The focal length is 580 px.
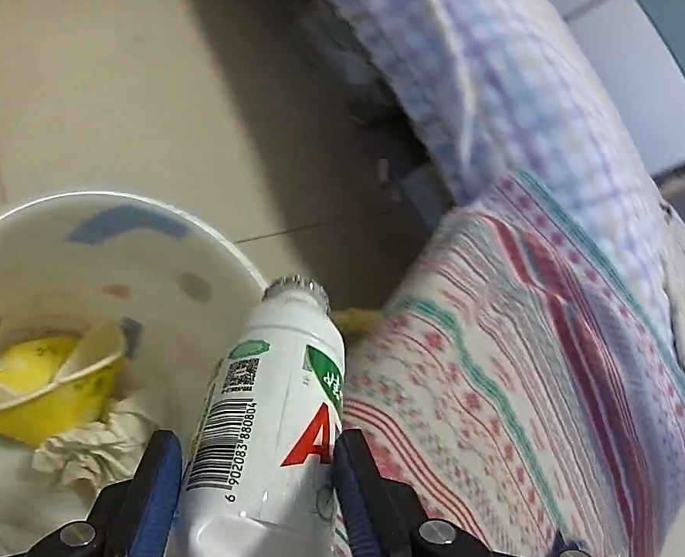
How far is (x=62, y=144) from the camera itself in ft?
1.683

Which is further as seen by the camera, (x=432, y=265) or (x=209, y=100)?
(x=209, y=100)

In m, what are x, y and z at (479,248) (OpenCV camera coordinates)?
(0.125, -0.028, 0.430)

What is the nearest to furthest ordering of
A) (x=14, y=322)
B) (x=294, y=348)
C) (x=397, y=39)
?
(x=294, y=348), (x=14, y=322), (x=397, y=39)

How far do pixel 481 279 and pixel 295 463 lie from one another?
339 mm

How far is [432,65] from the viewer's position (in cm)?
57.4

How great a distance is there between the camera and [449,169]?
1.979 ft

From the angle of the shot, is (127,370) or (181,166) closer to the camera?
(127,370)

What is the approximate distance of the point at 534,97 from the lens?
53.9cm

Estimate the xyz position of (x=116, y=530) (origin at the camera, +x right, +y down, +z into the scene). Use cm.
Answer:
(-3.5, 4.0, 6.4)

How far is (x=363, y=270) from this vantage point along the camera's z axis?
0.815 m

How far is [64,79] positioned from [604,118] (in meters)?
0.711

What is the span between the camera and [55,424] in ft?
0.861

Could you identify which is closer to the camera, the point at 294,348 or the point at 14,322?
the point at 294,348

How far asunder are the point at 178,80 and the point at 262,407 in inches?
27.63

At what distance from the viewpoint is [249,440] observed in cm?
9.7

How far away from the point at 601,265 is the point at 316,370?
0.504m

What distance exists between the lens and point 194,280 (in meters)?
0.260

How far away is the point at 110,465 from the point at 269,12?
0.928 meters

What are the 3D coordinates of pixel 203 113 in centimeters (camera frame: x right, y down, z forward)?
(-20.1, -25.2, 68.8)

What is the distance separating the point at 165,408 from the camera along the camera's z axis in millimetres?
300

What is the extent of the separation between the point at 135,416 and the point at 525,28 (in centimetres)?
61.6

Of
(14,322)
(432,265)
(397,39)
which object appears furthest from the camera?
(397,39)
